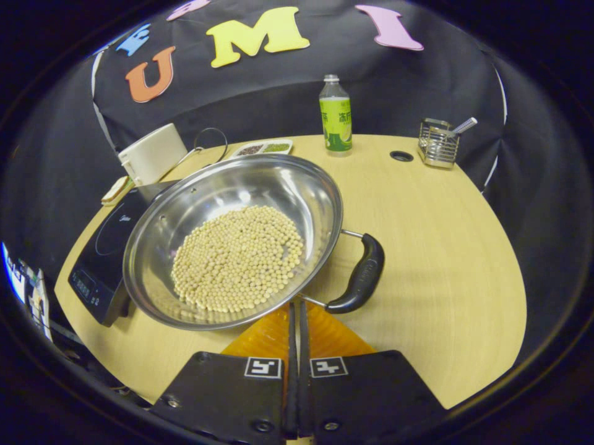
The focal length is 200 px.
[request] Please verify whether the lens is less than 40 cm from the desk at x=442, y=247.
[reply] Yes
[request] Give me the depth of the surface at x=388, y=125.
[reply] 56.4 cm
[request] Find the distance between the surface at x=258, y=282 and the camera.
[reply] 20.4 cm
[request] Estimate how far from the lens the surface at x=229, y=121 is.
[reply] 63.3 cm
[request] Relative to the camera, is the surface at x=212, y=169 nearer than the surface at x=455, y=226?
[reply] No
